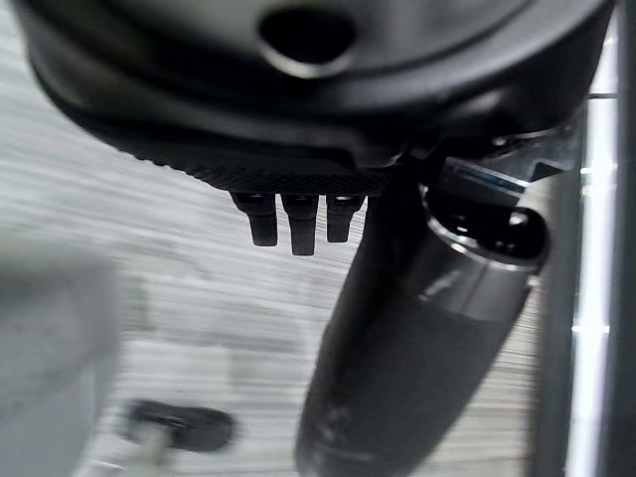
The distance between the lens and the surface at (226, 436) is 54.0 centimeters.
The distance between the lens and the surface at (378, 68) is 5.2 centimeters.
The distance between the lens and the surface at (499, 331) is 6.8 centimeters.
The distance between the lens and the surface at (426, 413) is 7.7 centimeters.
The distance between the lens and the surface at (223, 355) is 54.5 centimeters.
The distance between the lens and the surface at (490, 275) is 6.1 centimeters.
